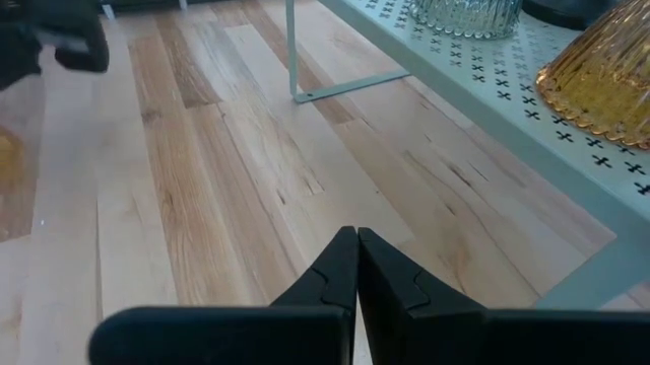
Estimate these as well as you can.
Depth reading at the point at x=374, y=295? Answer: I'd estimate 7.8 centimetres.
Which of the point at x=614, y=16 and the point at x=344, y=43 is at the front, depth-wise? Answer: The nearer one is the point at x=614, y=16.
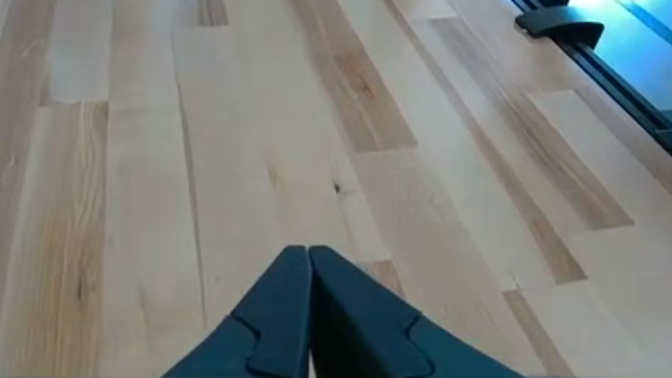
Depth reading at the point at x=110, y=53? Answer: I'd estimate 38.0 centimetres.
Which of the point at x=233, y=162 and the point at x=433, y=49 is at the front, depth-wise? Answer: The nearer one is the point at x=233, y=162.
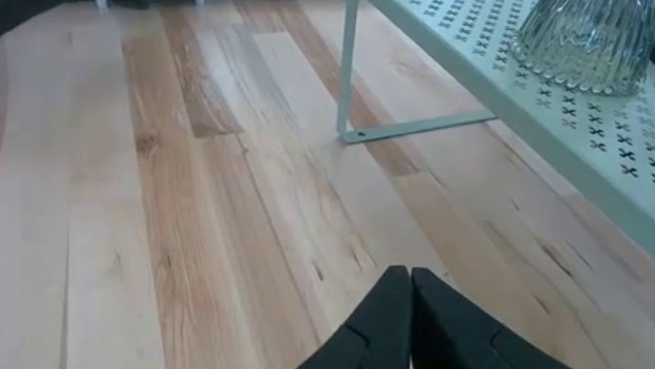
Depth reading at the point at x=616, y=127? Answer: I'd estimate 18.5 centimetres.
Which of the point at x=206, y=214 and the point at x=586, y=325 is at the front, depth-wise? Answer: The nearer one is the point at x=586, y=325.
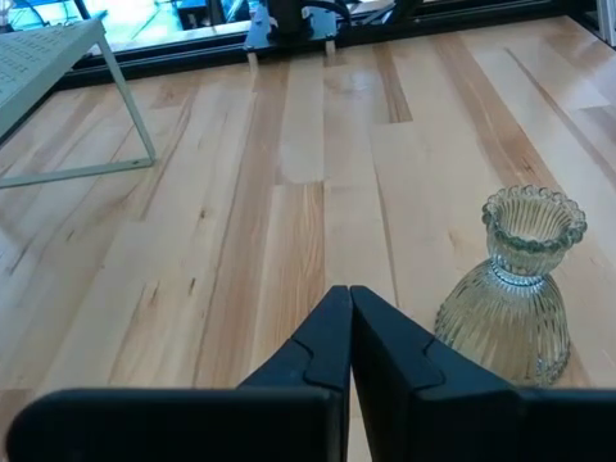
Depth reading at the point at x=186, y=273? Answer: I'd estimate 31.8 centimetres.
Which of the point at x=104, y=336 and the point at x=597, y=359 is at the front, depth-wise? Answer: The nearer one is the point at x=597, y=359.
